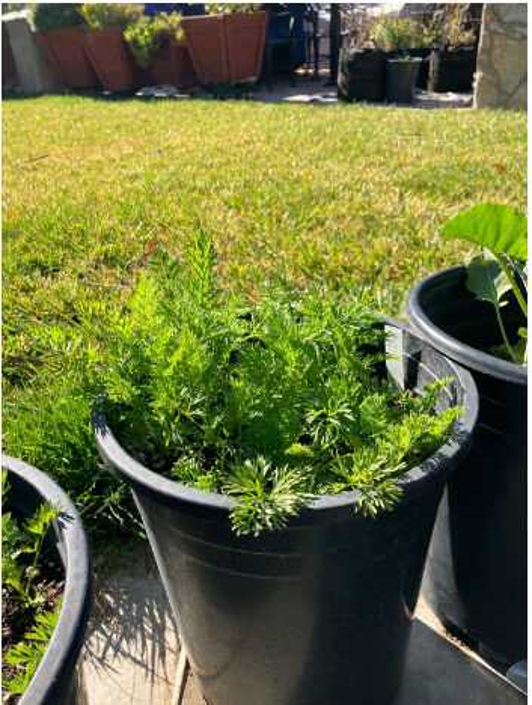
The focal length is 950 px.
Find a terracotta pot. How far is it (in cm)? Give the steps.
Position in the image: (226, 45)
Edges: (189, 48), (264, 41)
Size in the image = √((264 − 189)² + (48 − 41)²) = 75 px
Physical size ≈ 34.3 cm
Depth = focal length × physical size / size in the image = 950 × 34.3 / 75 = 434.5 cm
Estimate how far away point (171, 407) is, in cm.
80.3
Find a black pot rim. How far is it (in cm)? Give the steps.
Position in the image: (309, 509)
Edges: (113, 473), (472, 437)
Size in the image = √((472 − 113)² + (473 − 437)²) = 361 px
Physical size ≈ 28.7 cm
Depth = focal length × physical size / size in the image = 950 × 28.7 / 361 = 75.5 cm
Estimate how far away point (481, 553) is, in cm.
92.2
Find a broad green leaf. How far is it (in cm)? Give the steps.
Position in the image: (492, 229)
Edges: (446, 223), (526, 235)
Size in the image = √((526 − 446)² + (235 − 223)²) = 81 px
Physical size ≈ 7.4 cm
Depth = focal length × physical size / size in the image = 950 × 7.4 / 81 = 86.8 cm
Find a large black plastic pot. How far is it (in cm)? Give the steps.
Position in the image: (483, 481)
Edges: (461, 267), (495, 656)
Size in the image = √((495 − 461)² + (656 − 267)²) = 390 px
Physical size ≈ 37.9 cm
Depth = focal length × physical size / size in the image = 950 × 37.9 / 390 = 92.3 cm
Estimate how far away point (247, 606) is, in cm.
79.2
